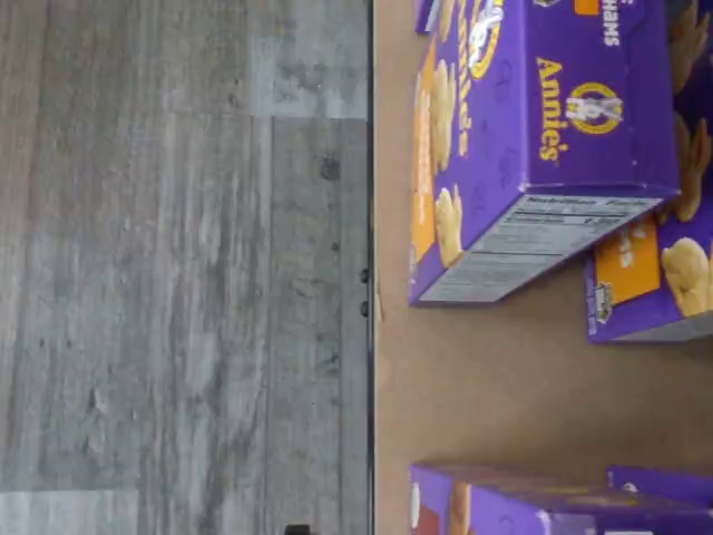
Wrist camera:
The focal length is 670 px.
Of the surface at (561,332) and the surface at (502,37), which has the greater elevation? The surface at (502,37)
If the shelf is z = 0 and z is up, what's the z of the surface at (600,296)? Around 0.9 inches
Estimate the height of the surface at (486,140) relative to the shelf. Around 6.6 inches
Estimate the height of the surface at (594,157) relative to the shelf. Around 7.9 inches
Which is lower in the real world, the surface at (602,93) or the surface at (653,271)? The surface at (653,271)
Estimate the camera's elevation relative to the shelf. Around 14.7 inches
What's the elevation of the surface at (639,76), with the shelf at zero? Around 7.9 inches
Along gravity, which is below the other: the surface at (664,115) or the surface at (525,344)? The surface at (525,344)
